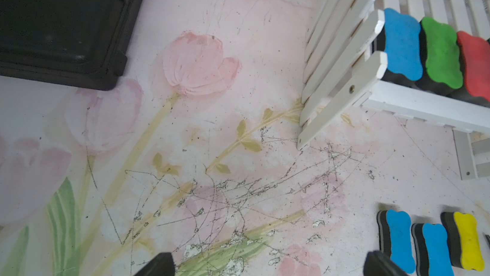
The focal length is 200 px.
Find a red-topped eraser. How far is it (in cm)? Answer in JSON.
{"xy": [480, 77], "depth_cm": 18.0}
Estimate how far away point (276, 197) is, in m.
0.271
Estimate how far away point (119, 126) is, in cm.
25.9
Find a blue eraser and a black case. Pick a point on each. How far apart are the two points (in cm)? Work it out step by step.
Blue eraser: pixel (394, 221), depth ≈ 27.2 cm
Black case: pixel (59, 20), depth ≈ 21.5 cm
Gap in the image plane ≈ 45.0 cm
Depth gap = 27.2 - 21.5 = 5.7 cm
Total distance = √(gap in the image plane² + depth gap²) = √(45.0² + 5.7²) = 45.4 cm
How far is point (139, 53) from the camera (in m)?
0.292
